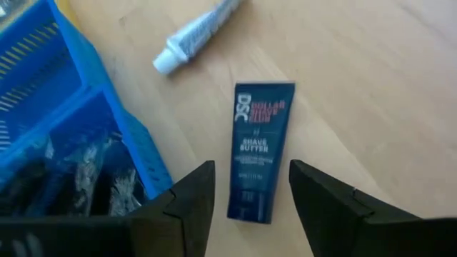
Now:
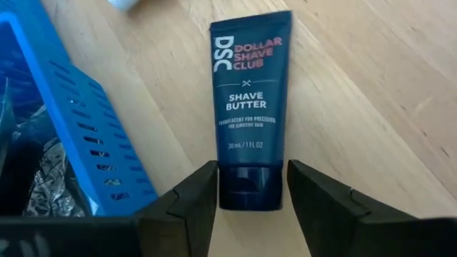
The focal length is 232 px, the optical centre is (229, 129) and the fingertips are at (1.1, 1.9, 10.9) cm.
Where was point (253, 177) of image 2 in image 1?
[253, 198]
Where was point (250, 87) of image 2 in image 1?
[258, 135]
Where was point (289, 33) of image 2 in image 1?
[291, 100]
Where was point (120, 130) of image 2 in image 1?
[161, 162]
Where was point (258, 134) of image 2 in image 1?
[260, 170]
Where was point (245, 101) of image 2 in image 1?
[254, 145]
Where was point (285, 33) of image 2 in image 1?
[288, 99]
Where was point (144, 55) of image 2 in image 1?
[180, 107]
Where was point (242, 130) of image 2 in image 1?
[249, 165]
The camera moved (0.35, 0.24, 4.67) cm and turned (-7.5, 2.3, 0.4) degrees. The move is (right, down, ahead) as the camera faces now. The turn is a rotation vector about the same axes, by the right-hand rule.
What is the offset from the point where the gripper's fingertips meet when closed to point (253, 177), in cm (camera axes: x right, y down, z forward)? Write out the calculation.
In image 1: (253, 198)
Lens distortion: small
With the camera's turn undone = (253, 198) rotated by (7.5, -2.3, -0.4) degrees = (243, 166)
Shift in y = 166 − 177 = -11 px
Pixels from centre = 166 − 129 = 37 px
Depth = (focal length × move down − pixels from centre × move ahead) ÷ shift = (232 × 0.24 − 37 × 4.67) ÷ (-11) = (55.68 − 172.79) ÷ (-11) = -117.11 ÷ (-11) = 10.6 cm
Right of the camera = (x − centre x) × depth ÷ focal length = (253 − 229) × 10.6 ÷ 232 = 1.1 cm
Down from the camera = (y − centre y) × depth ÷ focal length = (177 − 129) × 10.6 ÷ 232 = 2.2 cm
Offset = (right, down, depth) − fingertips = (1.1, 2.2, 10.6) − (1.1, 1.9, 10.9) = (0.0, 0.3, -0.3) cm
Between the fingers? yes
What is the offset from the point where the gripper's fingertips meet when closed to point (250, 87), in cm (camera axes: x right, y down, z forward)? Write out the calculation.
In image 1: (258, 135)
Lens distortion: small
With the camera's turn undone = (258, 135) rotated by (7.5, -2.3, -0.4) degrees = (249, 104)
Shift in y = 104 − 87 = 17 px
Pixels from centre = 104 − 129 = -25 px
Depth = (focal length × move down − pixels from centre × move ahead) ÷ shift = (232 × 0.24 − (-25) × 4.67) ÷ 17 = (55.68 − (-116.75)) ÷ 17 = 172.43 ÷ 17 = 10.1 cm
Right of the camera = (x − centre x) × depth ÷ focal length = (250 − 229) × 10.1 ÷ 232 = 0.9 cm
Down from the camera = (y − centre y) × depth ÷ focal length = (87 − 129) × 10.1 ÷ 232 = -1.8 cm
Offset = (right, down, depth) − fingertips = (0.9, -1.8, 10.1) − (1.1, 1.9, 10.9) = (-0.2, -3.7, -0.8) cm
Between the fingers? no
